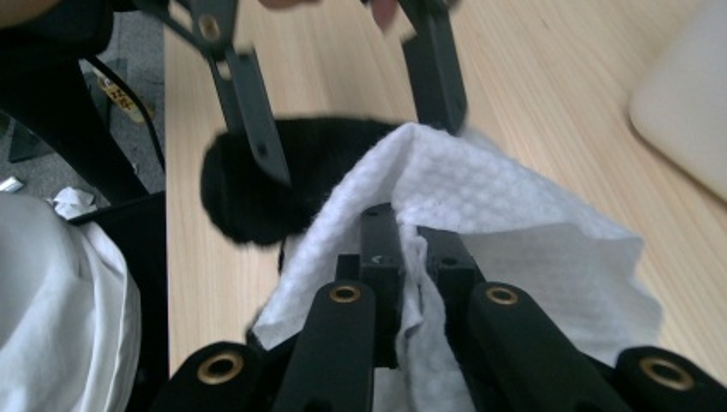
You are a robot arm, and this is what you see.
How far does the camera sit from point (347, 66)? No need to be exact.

33 cm

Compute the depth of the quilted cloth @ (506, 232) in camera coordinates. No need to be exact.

10 cm

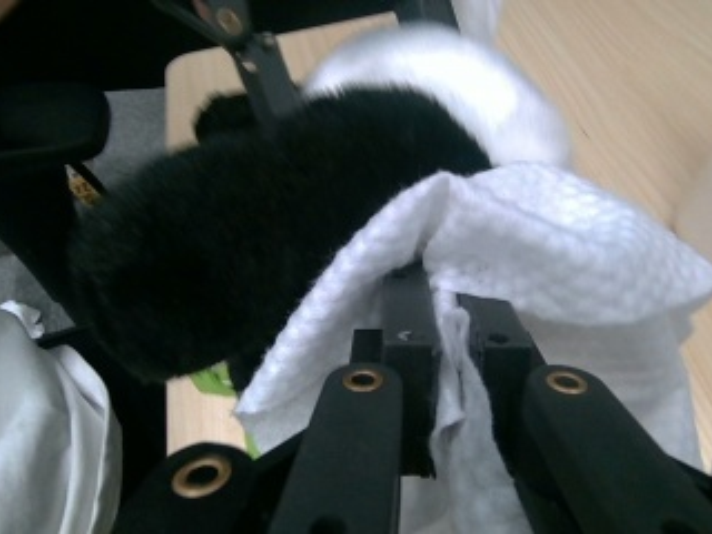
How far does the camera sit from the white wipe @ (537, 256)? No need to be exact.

10 cm

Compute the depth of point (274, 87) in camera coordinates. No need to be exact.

14 cm

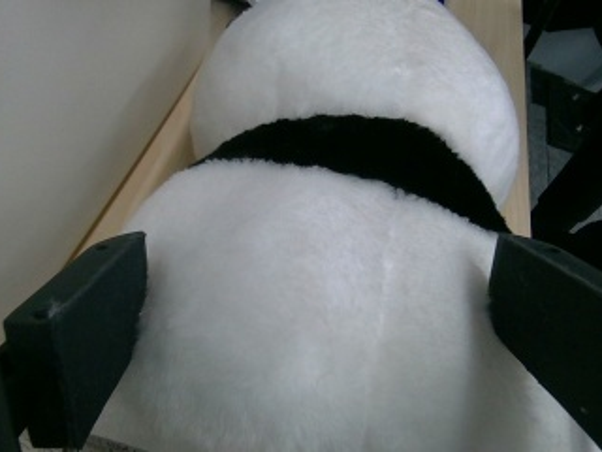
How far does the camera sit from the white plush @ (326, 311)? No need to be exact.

8 cm

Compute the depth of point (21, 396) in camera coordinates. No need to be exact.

6 cm

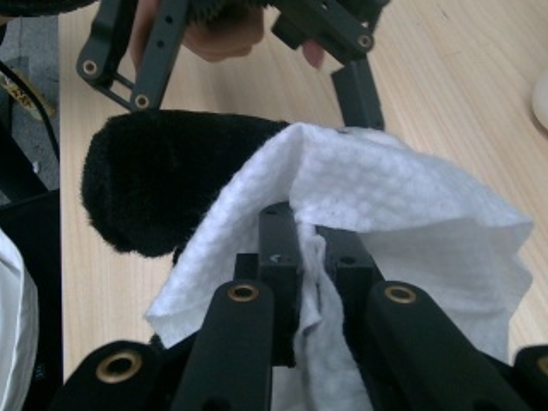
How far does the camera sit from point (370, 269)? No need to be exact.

8 cm

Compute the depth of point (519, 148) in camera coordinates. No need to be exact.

27 cm

